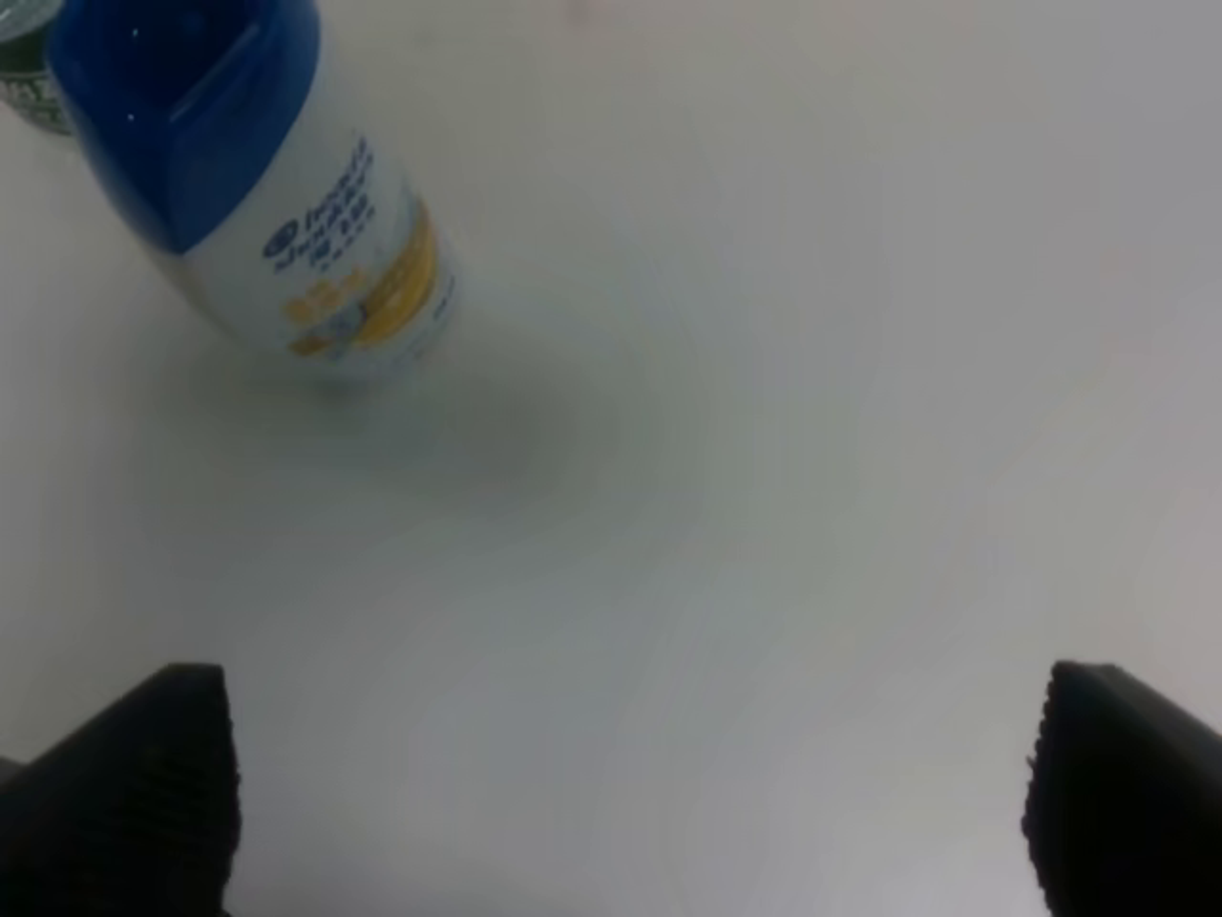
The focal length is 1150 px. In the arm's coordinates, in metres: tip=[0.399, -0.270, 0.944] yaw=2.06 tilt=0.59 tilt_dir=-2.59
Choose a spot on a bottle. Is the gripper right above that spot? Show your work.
Bottle: pixel (231, 144)
Going straight down, the gripper lands at: (653, 721)
Offset right in the picture ≈ -0.069 m
Offset up in the picture ≈ 0.099 m
Picture right, in the arm's axes = (cos(yaw), sin(yaw)) = (cos(2.06), sin(2.06)) = (-0.470, 0.883)
Picture up, in the arm's axes = (-sin(yaw), cos(yaw)) = (-0.883, -0.470)
Move = offset right × picture right + offset up × picture up = -0.069 × (-0.470, 0.883) + 0.099 × (-0.883, -0.470) = (-0.055, -0.107) m
Target = tip + move = (0.399, -0.270) + (-0.055, -0.107) = (0.344, -0.377) m
Distance to move = √((-0.055)² + (-0.107)²) = 0.120 m
Lined up (within 0.02 m)? 0.120 ≥ 0.02, so no
